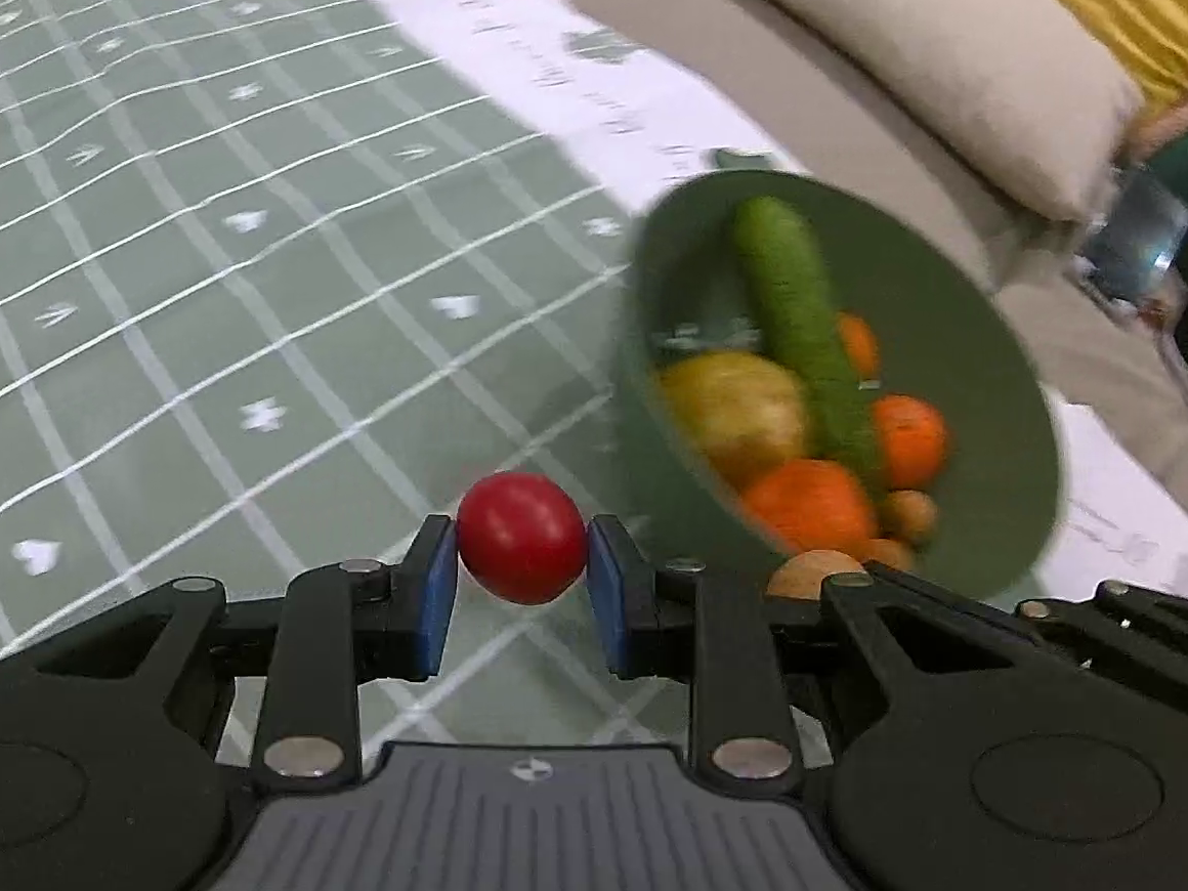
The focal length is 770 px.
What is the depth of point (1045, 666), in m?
0.062
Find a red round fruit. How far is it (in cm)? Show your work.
Pixel: (517, 521)
Endpoints: (521, 473), (521, 603)
Apparent span = 603 - 473 = 130 px
Real span ≈ 2.7 cm
Distance = focal length · real span / apparent span = 770 · 2.7 / 130 = 16.0 cm
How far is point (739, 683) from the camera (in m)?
0.075
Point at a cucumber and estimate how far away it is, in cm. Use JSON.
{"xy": [773, 240], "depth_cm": 29.2}
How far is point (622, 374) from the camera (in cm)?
23.6
